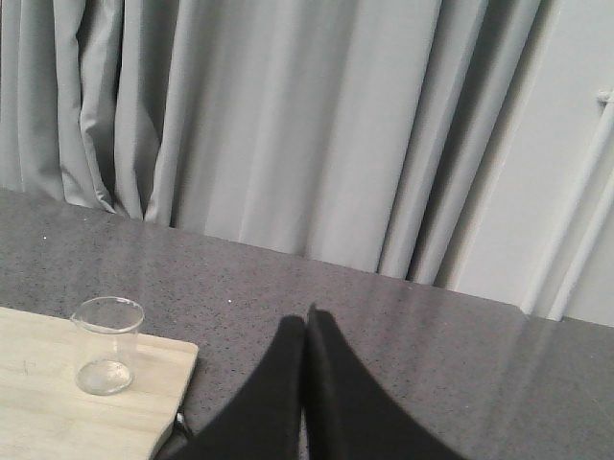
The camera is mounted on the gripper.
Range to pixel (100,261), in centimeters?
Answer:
60.5 centimeters
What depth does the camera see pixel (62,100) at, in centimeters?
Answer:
69.1 centimeters
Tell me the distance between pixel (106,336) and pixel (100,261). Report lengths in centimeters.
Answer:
28.5 centimeters
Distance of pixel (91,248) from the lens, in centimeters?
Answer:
63.0 centimeters
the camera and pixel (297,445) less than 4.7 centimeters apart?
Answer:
no
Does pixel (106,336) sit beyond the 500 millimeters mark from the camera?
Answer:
no
